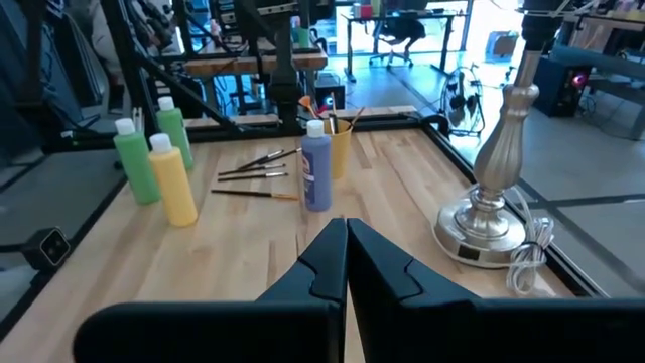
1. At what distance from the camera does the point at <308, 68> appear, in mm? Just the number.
1610
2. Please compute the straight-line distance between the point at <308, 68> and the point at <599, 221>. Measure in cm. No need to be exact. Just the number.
179
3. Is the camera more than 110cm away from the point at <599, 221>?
yes
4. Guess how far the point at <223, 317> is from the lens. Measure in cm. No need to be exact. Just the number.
3
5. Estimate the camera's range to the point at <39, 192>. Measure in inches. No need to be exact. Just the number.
88
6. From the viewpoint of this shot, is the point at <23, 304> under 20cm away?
no
